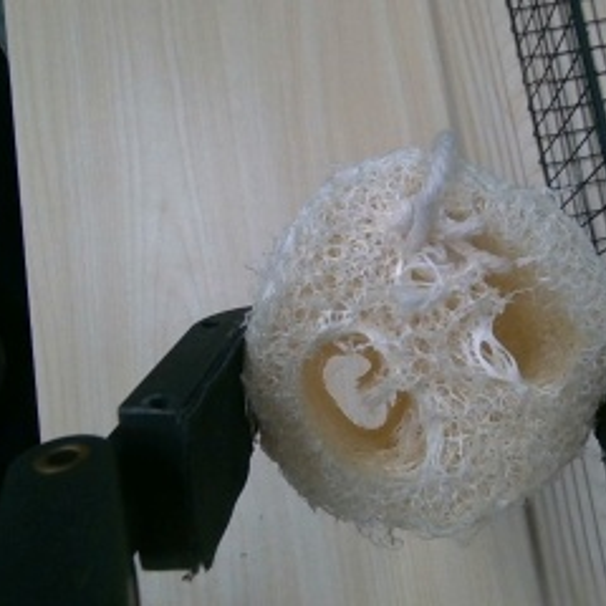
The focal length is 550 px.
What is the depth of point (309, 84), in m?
0.264
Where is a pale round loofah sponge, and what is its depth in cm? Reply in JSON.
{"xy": [438, 332], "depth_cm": 7.1}
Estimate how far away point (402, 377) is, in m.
0.072
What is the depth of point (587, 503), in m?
0.233
